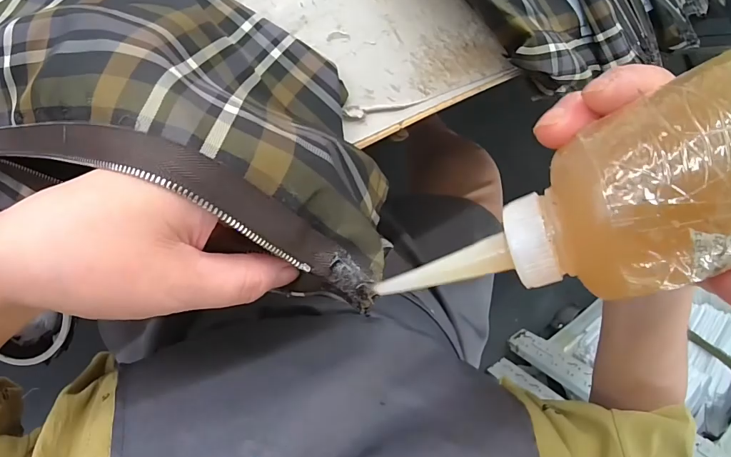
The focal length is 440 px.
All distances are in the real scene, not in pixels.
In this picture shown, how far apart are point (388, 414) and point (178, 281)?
14.8 cm

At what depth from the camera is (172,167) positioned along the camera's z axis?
0.138m

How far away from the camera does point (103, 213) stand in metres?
0.124

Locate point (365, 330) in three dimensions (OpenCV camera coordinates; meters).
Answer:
(0.001, 0.060, 0.257)

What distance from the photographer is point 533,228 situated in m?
0.136

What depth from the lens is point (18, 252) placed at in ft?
0.370

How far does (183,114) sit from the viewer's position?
5.66 inches

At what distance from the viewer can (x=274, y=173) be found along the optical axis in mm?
157

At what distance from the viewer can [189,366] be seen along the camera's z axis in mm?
229

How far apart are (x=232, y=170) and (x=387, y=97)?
0.709 feet

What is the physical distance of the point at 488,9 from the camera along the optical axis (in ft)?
0.959

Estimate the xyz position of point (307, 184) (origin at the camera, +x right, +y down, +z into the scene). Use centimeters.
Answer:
(-2.2, -1.7, 16.6)

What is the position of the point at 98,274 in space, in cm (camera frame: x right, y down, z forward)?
(-8.5, 1.5, 12.2)

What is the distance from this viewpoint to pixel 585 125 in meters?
0.129
